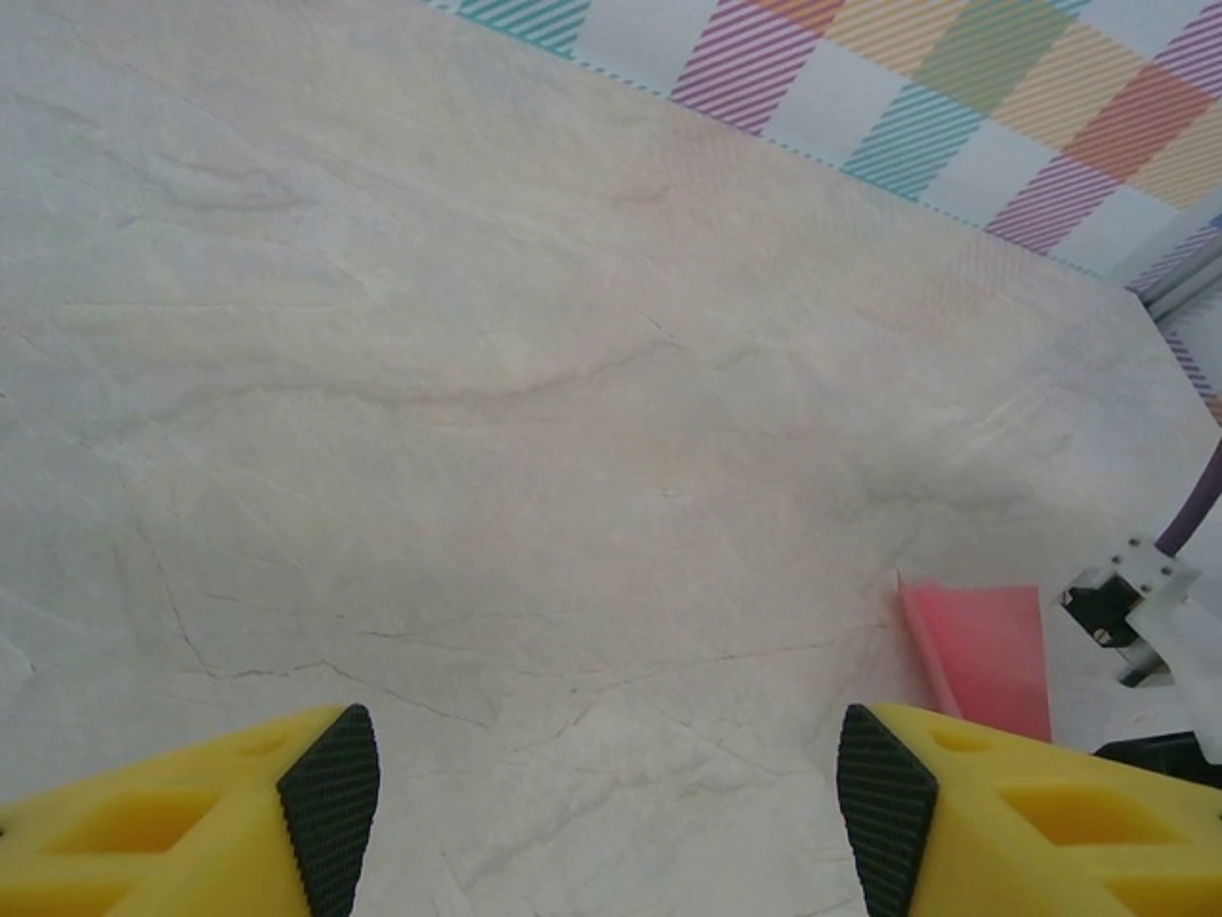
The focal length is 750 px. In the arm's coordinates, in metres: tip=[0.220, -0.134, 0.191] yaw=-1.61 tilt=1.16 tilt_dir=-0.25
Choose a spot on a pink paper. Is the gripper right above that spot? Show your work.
Pink paper: at (978, 639)
Going straight down, the gripper lands at: (348, 912)
Error right in the image ≈ 0.270 m
Error up in the image ≈ 0.124 m
Image right, in the arm's axes = (cos(yaw), sin(yaw)) = (cos(-1.61), sin(-1.61)) = (-0.039, -0.999)
Image up, in the arm's axes = (-sin(yaw), cos(yaw)) = (0.999, -0.039)
Move = error right × image right + error up × image up = 0.270 × (-0.039, -0.999) + 0.124 × (0.999, -0.039) = (0.113, -0.275) m
New position = tip + move = (0.220, -0.134) + (0.113, -0.275) = (0.333, -0.409) m
Distance to move = √(0.113² + (-0.275)²) = 0.297 m
Lined up (within 0.02 m)? 0.297 ≥ 0.02, so no
